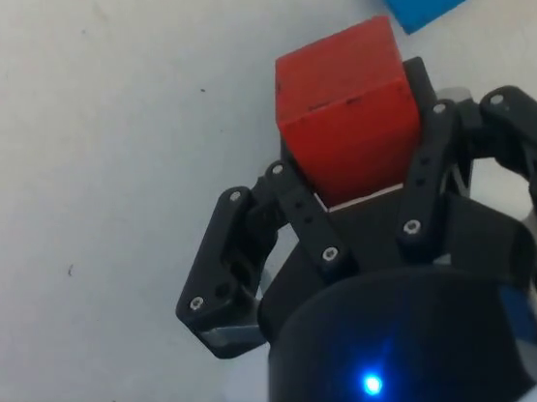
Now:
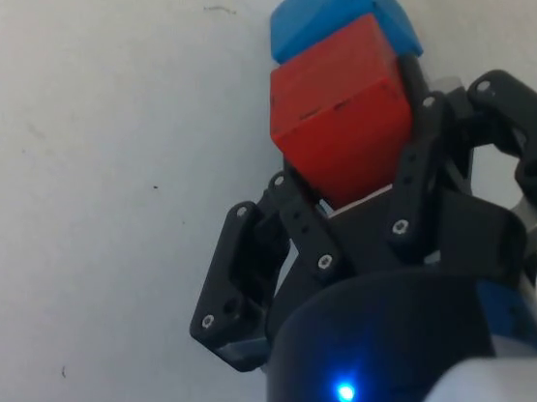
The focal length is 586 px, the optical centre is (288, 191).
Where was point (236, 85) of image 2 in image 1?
out of view
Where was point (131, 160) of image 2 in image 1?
[185, 59]
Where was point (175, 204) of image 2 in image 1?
[217, 111]
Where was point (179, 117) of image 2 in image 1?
[241, 21]
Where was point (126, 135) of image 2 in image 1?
[186, 32]
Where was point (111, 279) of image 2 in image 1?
[139, 180]
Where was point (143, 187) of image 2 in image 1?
[190, 89]
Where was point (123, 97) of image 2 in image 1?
out of view
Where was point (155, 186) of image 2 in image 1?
[202, 90]
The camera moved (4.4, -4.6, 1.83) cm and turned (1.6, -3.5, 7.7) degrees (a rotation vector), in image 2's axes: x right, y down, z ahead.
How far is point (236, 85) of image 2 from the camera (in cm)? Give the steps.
In image 1: out of view, so can't triangulate
Estimated depth: about 33.1 cm
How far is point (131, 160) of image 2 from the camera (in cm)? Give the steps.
In image 1: (185, 59)
Lens distortion: small
Corrected for the turn = (185, 59) rotated by (-1.6, 3.5, -7.7) degrees = (207, 90)
Disparity in x = 207 - 131 = 76 px
Pixels from centre = 207 - 288 = -81 px
Depth = (focal length * move right - pixels from centre * move ahead) / disparity = (586 * 4.4 - (-81) * 1.83) / 76 = (2578.4 - (-148.23)) / 76 = 2726.63 / 76 = 35.9 cm
